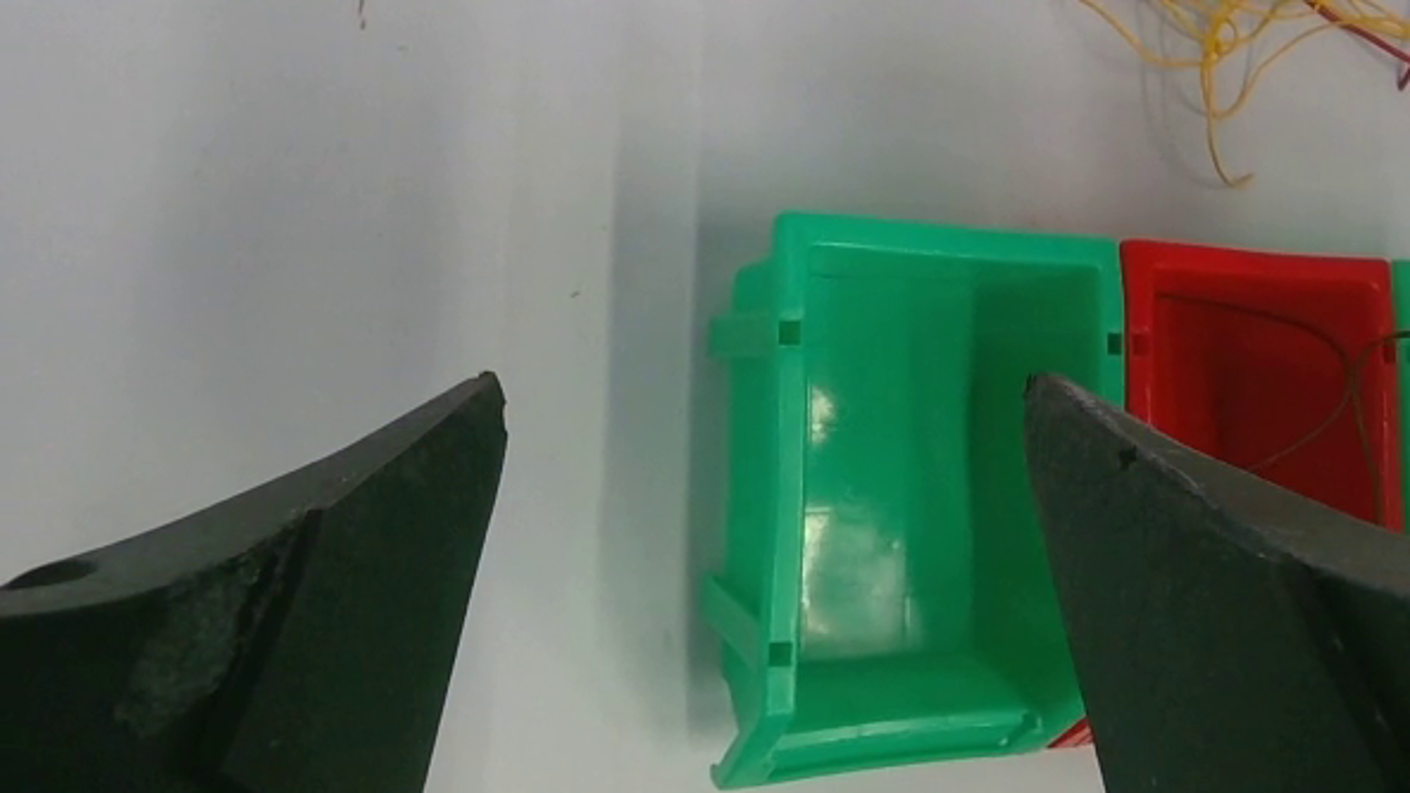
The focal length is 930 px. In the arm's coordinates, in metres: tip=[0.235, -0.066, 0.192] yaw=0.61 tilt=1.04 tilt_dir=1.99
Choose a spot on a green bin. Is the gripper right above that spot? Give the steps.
Green bin: pixel (882, 606)
Going straight down, the gripper lands at: (602, 393)
Error right in the picture ≈ 0.105 m
Error up in the picture ≈ -0.080 m
Picture right, in the arm's axes = (cos(yaw), sin(yaw)) = (cos(0.61), sin(0.61)) = (0.820, 0.573)
Picture up, in the arm's axes = (-sin(yaw), cos(yaw)) = (-0.573, 0.820)
Move = error right * picture right + error up * picture up = 0.105 * (0.820, 0.573) + (-0.080) * (-0.573, 0.820) = (0.132, -0.005) m
Goal = tip + move = (0.235, -0.066) + (0.132, -0.005) = (0.367, -0.071) m
Length of the move = sqrt(0.132^2 + (-0.005)^2) = 0.132 m
Lined up (within 0.02 m)? 0.132 >= 0.02, so no
